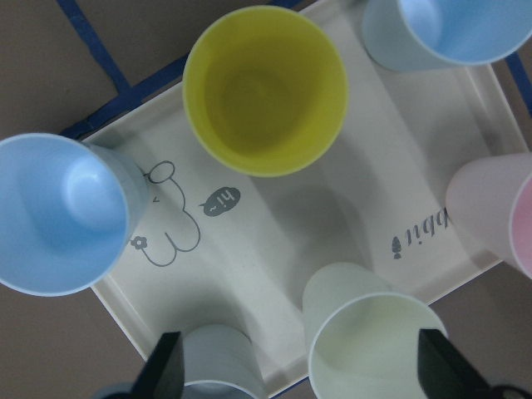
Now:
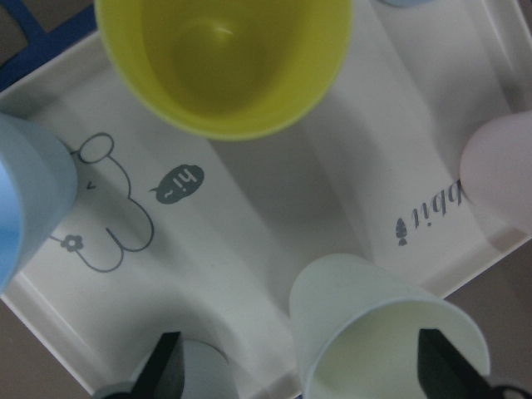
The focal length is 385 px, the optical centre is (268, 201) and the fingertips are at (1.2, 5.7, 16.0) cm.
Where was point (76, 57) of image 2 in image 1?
[152, 106]
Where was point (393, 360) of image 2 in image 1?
[380, 346]
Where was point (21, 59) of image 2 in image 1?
[112, 105]
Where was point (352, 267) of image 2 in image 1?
[351, 272]
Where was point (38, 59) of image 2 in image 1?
[125, 106]
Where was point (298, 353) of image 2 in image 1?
[307, 341]
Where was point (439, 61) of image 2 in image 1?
[430, 113]
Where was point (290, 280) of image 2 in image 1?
[304, 281]
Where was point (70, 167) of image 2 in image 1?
[143, 186]
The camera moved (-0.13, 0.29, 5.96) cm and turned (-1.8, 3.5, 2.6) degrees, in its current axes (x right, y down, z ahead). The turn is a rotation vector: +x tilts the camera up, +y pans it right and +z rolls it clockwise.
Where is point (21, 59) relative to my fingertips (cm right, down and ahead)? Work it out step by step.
Same point in image 1: (112, 105)
Lens distortion: small
Without the rotation = (112, 105) rotated by (1.8, -3.5, -2.6) degrees = (78, 97)
Shift in x = 78 − 21 = 57 px
Pixels from centre = 78 − 268 = -190 px
Depth = (focal length × move right − pixels from centre × move ahead) ÷ shift = (385 × (-0.13) − (-190) × 5.96) ÷ 57 = (-50.05 − (-1132.4)) ÷ 57 = 1082.35 ÷ 57 = 19.0 cm
Right of the camera = (x − centre x) × depth ÷ focal length = (21 − 268) × 19.0 ÷ 385 = -12.2 cm
Down from the camera = (y − centre y) × depth ÷ focal length = (59 − 201) × 19.0 ÷ 385 = -7.0 cm
From the fingertips = (right, down, depth) − fingertips = (-12.2, -7.0, 19.0) − (1.2, 5.7, 16.0) = (-13.4, -12.7, 3.0) cm
Between the fingers? no
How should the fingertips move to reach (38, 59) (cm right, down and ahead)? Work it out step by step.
Same point in image 1: (125, 106)
Lens distortion: small
Without the rotation = (125, 106) rotated by (1.8, -3.5, -2.6) degrees = (92, 98)
Shift in x = 92 − 38 = 54 px
Pixels from centre = 92 − 268 = -176 px
Depth = (focal length × move right − pixels from centre × move ahead) ÷ shift = (385 × (-0.13) − (-176) × 5.96) ÷ 54 = (-50.05 − (-1048.96)) ÷ 54 = 998.91 ÷ 54 = 18.5 cm
Right of the camera = (x − centre x) × depth ÷ focal length = (38 − 268) × 18.5 ÷ 385 = -11.1 cm
Down from the camera = (y − centre y) × depth ÷ focal length = (59 − 201) × 18.5 ÷ 385 = -6.8 cm
From the fingertips = (right, down, depth) − fingertips = (-11.1, -6.8, 18.5) − (1.2, 5.7, 16.0) = (-12.3, -12.5, 2.5) cm
Between the fingers? no
